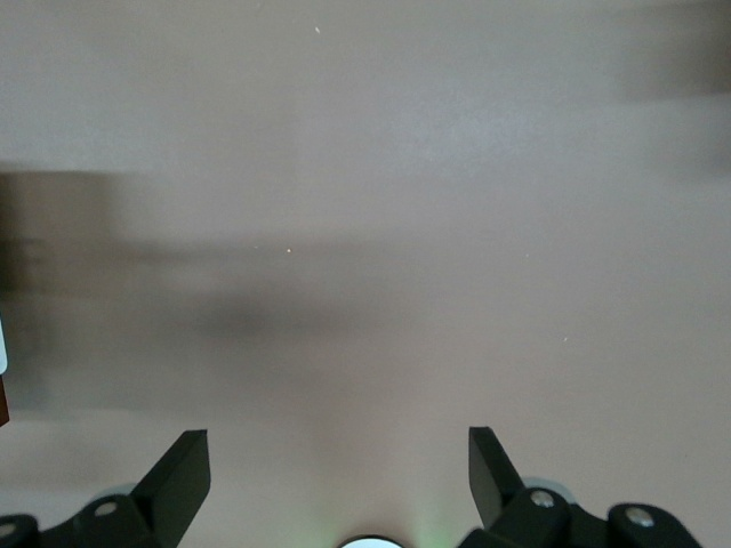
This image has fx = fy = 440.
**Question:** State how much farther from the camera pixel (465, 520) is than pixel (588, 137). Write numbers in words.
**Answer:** five inches

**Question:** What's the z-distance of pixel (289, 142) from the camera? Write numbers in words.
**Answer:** twenty-two inches

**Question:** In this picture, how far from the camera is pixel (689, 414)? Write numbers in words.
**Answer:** twenty-four inches

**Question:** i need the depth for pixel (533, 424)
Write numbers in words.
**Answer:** twenty-five inches

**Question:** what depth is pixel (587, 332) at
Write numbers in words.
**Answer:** twenty-three inches

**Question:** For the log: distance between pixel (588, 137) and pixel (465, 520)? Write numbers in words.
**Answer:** twenty-two inches

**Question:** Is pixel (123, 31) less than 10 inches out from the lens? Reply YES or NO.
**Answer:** NO

